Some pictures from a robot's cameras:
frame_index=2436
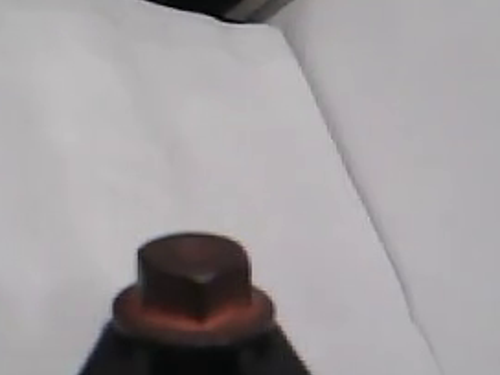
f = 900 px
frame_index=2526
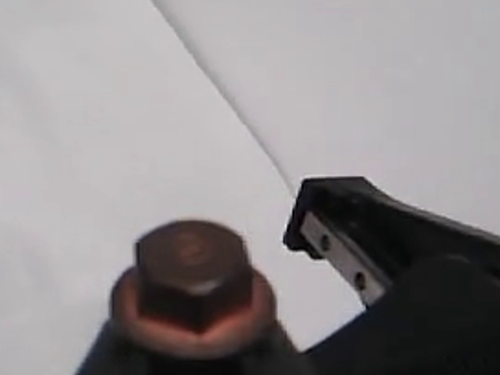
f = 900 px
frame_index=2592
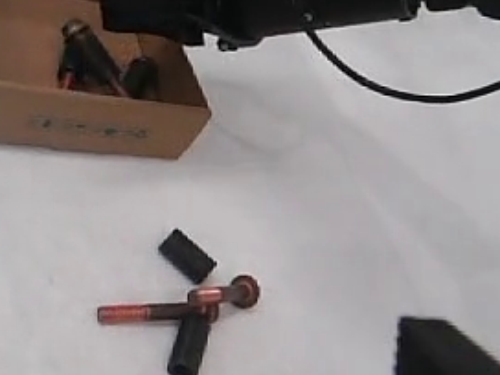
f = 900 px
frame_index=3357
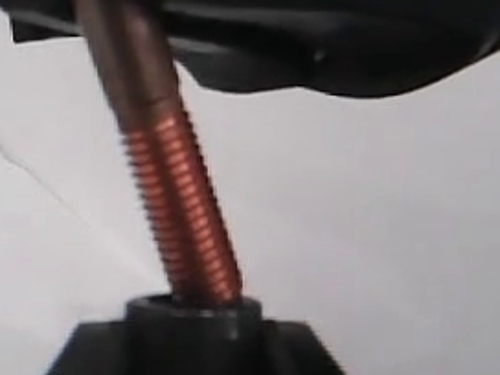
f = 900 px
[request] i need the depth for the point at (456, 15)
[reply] 14.2 centimetres
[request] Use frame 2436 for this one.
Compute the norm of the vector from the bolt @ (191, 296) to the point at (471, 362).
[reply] 77.3 centimetres
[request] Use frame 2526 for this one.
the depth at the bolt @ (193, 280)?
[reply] 10.0 centimetres
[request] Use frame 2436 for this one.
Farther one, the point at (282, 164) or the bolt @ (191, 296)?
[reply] the point at (282, 164)
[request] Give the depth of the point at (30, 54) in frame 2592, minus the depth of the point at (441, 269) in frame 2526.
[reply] 42.7 centimetres
